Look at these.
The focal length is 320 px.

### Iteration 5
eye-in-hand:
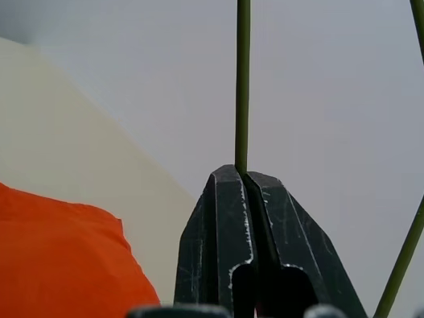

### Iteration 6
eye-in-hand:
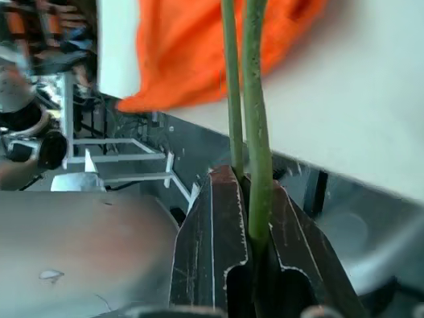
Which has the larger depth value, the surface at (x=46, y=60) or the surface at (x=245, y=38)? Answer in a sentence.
When the surface at (x=46, y=60) and the surface at (x=245, y=38) are compared by camera distance, the farther is the surface at (x=46, y=60).

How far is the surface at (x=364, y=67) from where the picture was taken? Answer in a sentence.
The surface at (x=364, y=67) appears at a camera distance of 175 mm.

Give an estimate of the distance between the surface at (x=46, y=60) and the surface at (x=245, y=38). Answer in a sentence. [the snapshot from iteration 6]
From the surface at (x=46, y=60) to the surface at (x=245, y=38) it is 319 mm.

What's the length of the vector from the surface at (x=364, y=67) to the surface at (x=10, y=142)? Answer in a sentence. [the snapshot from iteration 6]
The distance separating the surface at (x=364, y=67) and the surface at (x=10, y=142) is roughly 437 mm.

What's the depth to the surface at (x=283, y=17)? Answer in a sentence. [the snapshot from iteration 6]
The range from the camera to the surface at (x=283, y=17) is 188 mm.

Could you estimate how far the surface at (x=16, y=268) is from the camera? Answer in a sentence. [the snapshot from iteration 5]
The distance from the camera to the surface at (x=16, y=268) is 234 mm.

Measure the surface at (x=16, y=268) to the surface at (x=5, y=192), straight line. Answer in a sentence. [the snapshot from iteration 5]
The surface at (x=16, y=268) and the surface at (x=5, y=192) are 91 mm apart.

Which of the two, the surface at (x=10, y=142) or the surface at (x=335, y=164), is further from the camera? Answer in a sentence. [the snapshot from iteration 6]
Seen from the camera, of the surface at (x=10, y=142) and the surface at (x=335, y=164) the further one is the surface at (x=10, y=142).

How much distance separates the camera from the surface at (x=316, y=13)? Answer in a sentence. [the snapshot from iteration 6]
Looking through the camera, the surface at (x=316, y=13) is about 182 mm away.

